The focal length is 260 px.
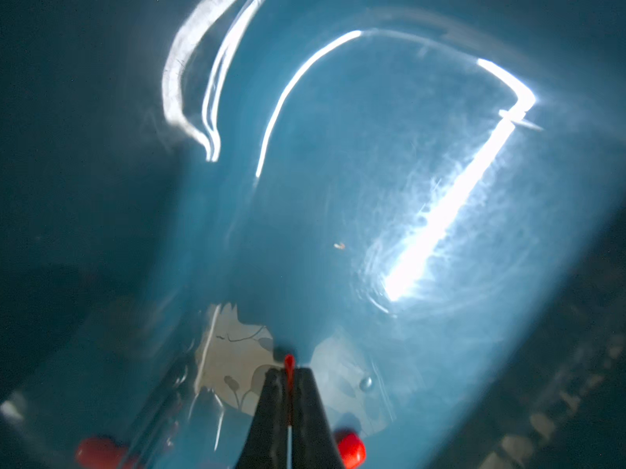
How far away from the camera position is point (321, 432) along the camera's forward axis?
0.218ft

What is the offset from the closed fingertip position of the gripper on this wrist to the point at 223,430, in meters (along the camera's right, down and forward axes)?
(-0.031, 0.031, 0.018)

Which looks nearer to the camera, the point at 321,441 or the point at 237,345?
the point at 321,441

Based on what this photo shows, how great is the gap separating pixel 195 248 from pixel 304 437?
62 millimetres

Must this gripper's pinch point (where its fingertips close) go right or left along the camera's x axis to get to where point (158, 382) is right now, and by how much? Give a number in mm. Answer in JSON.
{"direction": "left", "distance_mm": 55}

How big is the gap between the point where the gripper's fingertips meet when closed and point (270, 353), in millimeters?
12

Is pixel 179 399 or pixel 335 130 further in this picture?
pixel 179 399

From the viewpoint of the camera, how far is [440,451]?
12.0cm

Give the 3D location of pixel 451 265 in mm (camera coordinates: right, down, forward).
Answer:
(46, 10, 93)

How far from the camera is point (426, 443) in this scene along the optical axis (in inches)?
4.66

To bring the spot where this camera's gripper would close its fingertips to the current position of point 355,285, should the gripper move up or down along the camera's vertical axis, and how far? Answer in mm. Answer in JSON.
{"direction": "up", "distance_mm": 33}

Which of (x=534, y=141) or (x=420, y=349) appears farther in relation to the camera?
(x=420, y=349)

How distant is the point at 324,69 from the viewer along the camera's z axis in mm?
73

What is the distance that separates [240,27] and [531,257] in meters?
0.110

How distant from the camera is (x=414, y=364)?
0.105m

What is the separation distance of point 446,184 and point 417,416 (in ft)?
0.295

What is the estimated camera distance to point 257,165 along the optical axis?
8.0cm

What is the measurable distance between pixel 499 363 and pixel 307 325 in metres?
0.074

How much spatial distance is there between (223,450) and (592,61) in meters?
0.181

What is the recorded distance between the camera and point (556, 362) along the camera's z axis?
10.6 centimetres

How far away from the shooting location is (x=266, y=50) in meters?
0.070

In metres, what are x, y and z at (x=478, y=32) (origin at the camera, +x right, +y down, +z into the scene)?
(0.042, -0.049, 0.072)

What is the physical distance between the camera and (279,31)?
6.9 centimetres

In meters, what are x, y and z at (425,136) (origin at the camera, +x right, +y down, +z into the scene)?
(0.032, -0.027, 0.079)

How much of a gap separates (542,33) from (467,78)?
0.73 inches
